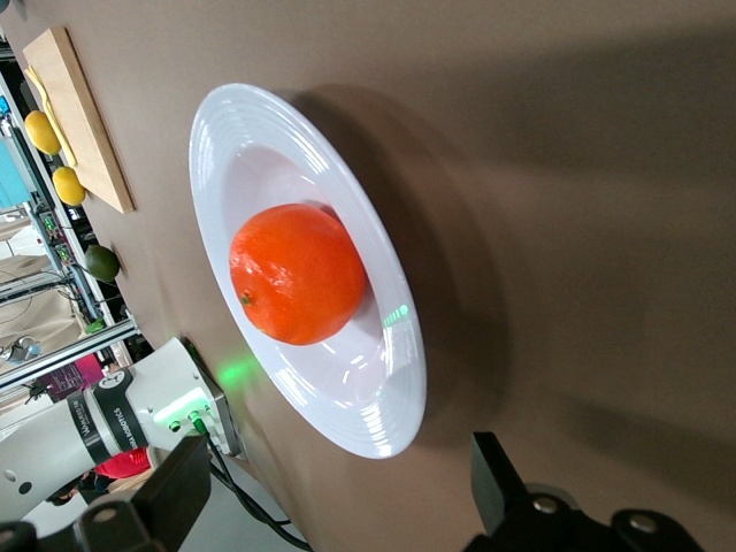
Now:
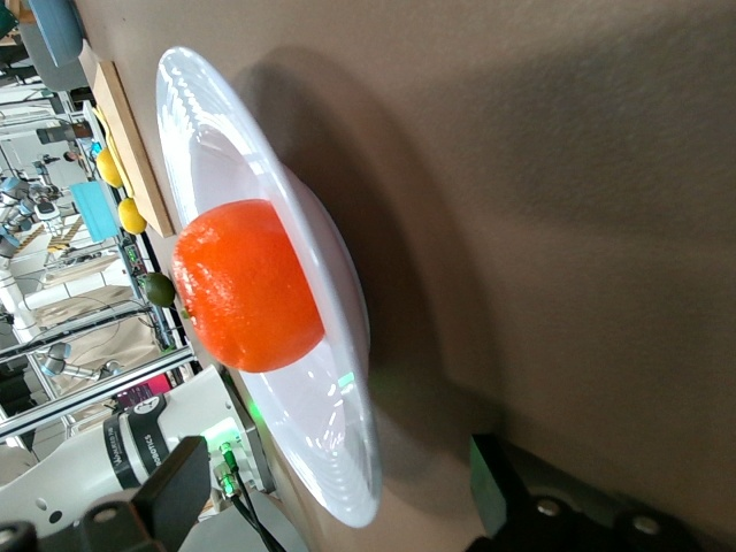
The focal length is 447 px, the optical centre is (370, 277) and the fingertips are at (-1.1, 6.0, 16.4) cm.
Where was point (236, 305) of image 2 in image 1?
[298, 293]
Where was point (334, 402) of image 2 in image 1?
[358, 367]
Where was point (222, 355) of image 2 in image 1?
[277, 335]
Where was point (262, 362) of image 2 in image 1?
[311, 338]
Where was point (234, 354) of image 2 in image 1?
[289, 333]
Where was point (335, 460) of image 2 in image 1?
[363, 410]
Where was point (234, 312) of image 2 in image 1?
[296, 299]
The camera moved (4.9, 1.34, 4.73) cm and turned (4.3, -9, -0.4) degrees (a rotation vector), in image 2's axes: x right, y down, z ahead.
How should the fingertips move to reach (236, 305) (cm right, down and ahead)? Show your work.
In image 1: (298, 293)
Lens distortion: small
Corrected for the turn = (298, 293) rotated by (-4.3, 9, 0.4) degrees = (368, 326)
Parallax in x = 368 - 236 = 132 px
Pixels from centre = 368 - 370 = -2 px
Depth = (focal length · move right - pixels from centre · move ahead) / parallax = (447 · 4.9 - (-2) · 4.73) / 132 = (2190.3 - (-9.46)) / 132 = 2199.76 / 132 = 16.7 cm
Right of the camera = (x - centre x) · depth / focal length = (236 - 370) · 16.7 / 447 = -5.0 cm
Down from the camera = (y - centre y) · depth / focal length = (305 - 277) · 16.7 / 447 = 1.0 cm
Offset = (right, down, depth) - fingertips = (-5.0, 1.0, 16.7) - (-1.1, 6.0, 16.4) = (-3.9, -5.0, 0.3) cm
Would closing now pinch that exact spot? no
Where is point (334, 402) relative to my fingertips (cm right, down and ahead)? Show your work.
In image 1: (358, 367)
Lens distortion: small
Corrected for the turn = (358, 367) rotated by (-4.3, 9, 0.4) degrees = (428, 404)
Parallax in x = 428 - 334 = 94 px
Pixels from centre = 428 - 370 = 58 px
Depth = (focal length · move right - pixels from centre · move ahead) / parallax = (447 · 4.9 - 58 · 4.73) / 94 = (2190.3 - 274.34) / 94 = 1915.96 / 94 = 20.4 cm
Right of the camera = (x - centre x) · depth / focal length = (334 - 370) · 20.4 / 447 = -1.6 cm
Down from the camera = (y - centre y) · depth / focal length = (402 - 277) · 20.4 / 447 = 5.7 cm
Offset = (right, down, depth) - fingertips = (-1.6, 5.7, 20.4) - (-1.1, 6.0, 16.4) = (-0.5, -0.3, 4.0) cm
Would closing now pinch that exact spot? no
